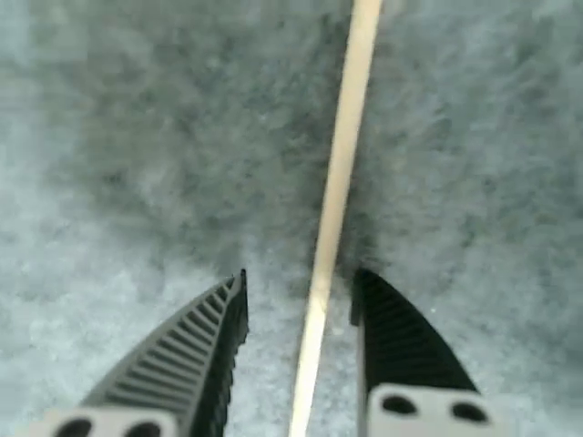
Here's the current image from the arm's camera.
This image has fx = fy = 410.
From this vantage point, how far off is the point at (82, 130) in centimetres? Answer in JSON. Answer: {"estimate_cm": 12.4}
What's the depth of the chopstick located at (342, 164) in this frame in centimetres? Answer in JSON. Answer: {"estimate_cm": 11.9}
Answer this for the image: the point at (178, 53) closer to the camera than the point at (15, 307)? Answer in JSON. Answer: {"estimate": true}
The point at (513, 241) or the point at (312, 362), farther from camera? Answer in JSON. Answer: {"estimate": "point at (312, 362)"}
